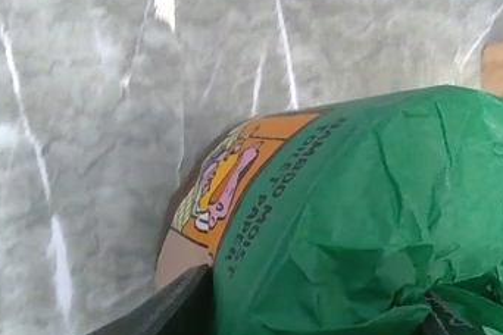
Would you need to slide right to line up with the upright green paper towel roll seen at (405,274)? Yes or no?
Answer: yes
